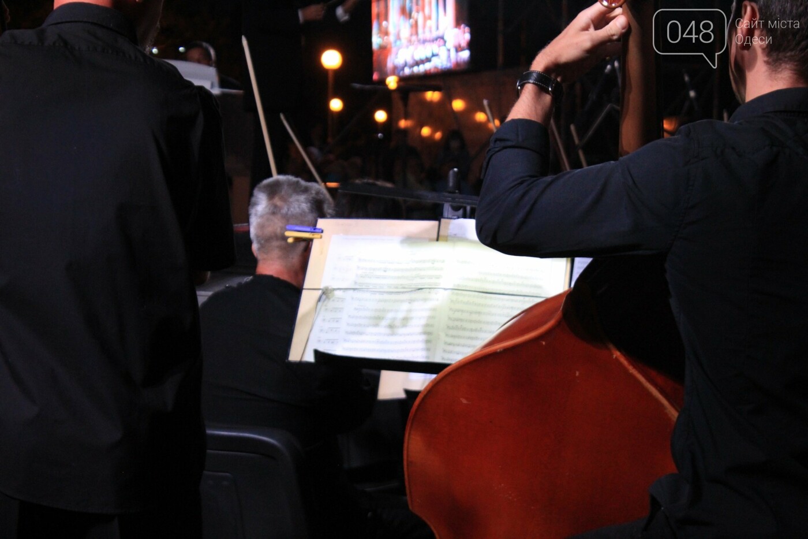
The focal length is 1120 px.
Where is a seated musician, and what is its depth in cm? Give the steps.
Location: (283, 382)
Edge pixels: (256, 188), (343, 535)
Span in pixels = sqrt((343 - 256)^2 + (535 - 188)^2) = 358 px
True span ≈ 74.6 cm
Depth = focal length * true span / span in pixels = 1120 * 74.6 / 358 = 233.4 cm
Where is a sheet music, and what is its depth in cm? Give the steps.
Location: (422, 296)
Edge pixels: (316, 312), (563, 278)
Span in pixels = sqrt((563 - 316)^2 + (312 - 278)^2) = 249 px
True span ≈ 47.8 cm
Depth = focal length * true span / span in pixels = 1120 * 47.8 / 249 = 215.0 cm
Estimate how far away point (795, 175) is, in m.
1.479
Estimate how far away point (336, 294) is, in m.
2.184
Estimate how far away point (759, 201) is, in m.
1.479
